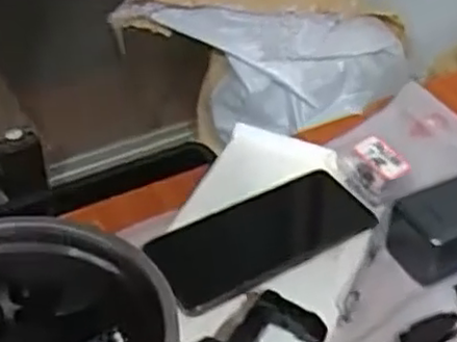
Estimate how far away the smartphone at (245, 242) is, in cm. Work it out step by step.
Edges: (167, 281), (348, 191)
Actual size parallel to the image plane ≈ 15.5 cm
Size in pixels = √((348 − 167)² + (281 − 191)²) = 202 px
Focal length ≈ 720 px
Distance from the camera = focal length × actual size ÷ size in pixels = 720 × 15.5 ÷ 202 = 55.2 cm
